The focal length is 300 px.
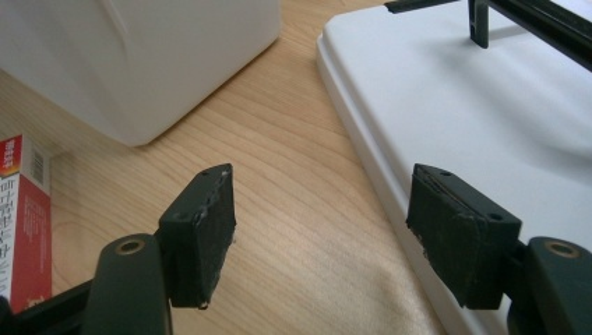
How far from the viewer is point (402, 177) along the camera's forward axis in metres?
0.137

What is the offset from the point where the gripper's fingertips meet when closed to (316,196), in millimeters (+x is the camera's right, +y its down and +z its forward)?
(2, 9, 48)

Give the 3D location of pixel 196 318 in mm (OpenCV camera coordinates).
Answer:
(-42, 65, 129)

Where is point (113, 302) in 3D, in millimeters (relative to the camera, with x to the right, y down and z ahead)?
(-30, 23, 50)

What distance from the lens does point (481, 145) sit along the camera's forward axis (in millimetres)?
136

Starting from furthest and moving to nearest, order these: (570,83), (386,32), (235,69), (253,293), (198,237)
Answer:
(235,69), (386,32), (570,83), (253,293), (198,237)

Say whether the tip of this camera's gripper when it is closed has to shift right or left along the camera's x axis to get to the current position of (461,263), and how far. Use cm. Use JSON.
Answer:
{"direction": "right", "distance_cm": 3.1}

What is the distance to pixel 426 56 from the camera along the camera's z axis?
0.179 metres

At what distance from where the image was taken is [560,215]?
11.2cm

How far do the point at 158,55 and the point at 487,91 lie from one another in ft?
0.583

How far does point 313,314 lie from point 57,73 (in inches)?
6.48

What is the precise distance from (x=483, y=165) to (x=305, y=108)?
111 millimetres

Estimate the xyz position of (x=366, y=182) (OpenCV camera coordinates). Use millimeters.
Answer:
(38, 8, 162)

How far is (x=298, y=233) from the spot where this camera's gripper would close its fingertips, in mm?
45

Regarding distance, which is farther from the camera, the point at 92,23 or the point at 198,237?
the point at 92,23

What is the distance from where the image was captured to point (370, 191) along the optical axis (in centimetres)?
15.8

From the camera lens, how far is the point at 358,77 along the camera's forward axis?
175mm

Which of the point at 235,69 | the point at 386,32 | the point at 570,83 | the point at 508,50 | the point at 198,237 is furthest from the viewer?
the point at 235,69

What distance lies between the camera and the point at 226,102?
214 mm

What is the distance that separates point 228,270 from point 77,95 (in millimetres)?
121

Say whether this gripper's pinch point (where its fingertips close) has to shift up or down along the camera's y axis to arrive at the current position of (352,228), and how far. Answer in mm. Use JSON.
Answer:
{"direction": "down", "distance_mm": 23}

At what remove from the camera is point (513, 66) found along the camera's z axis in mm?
166

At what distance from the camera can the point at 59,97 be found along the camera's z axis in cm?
19.1

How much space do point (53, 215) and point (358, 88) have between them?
184 mm

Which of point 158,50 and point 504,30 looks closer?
point 158,50

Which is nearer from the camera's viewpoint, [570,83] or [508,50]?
[570,83]

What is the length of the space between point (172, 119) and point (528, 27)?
0.196 meters
